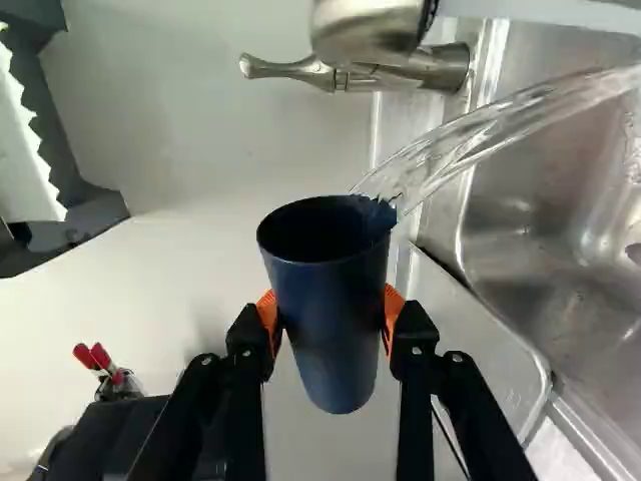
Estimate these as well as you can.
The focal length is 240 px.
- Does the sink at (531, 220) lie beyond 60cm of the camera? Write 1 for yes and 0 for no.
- 0
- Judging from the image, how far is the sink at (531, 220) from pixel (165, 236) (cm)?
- The real-world distance between the sink at (531, 220) and pixel (165, 236) is approximately 60.9cm.
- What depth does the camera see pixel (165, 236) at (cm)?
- Measured from the camera, pixel (165, 236) is 45.3cm away.
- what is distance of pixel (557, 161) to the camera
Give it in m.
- From where the picture was taken, pixel (557, 161) is about 0.308m away.
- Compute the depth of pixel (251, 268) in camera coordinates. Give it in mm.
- Pixel (251, 268) has a depth from the camera of 506mm.
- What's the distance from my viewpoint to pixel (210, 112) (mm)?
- The camera is separated from pixel (210, 112) by 375mm.
